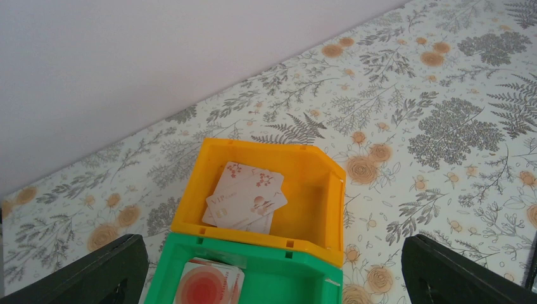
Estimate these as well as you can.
Operator: Which way is the green tray at pixel (289, 278), left or right of the gripper jaws?
Robot: Pretty sure it's right.
Operator: Which way is the orange tray at pixel (306, 229), left or right of the gripper jaws?
Robot: Pretty sure it's right.
Operator: how much further forward from fingertips to the green tray at pixel (289, 278)
Robot: Approx. 0.151 metres.
Operator: How deep is the orange tray at pixel (306, 229) relative to the fingertips, in the gripper's pointing direction?
Robot: The orange tray at pixel (306, 229): 0.200 metres.
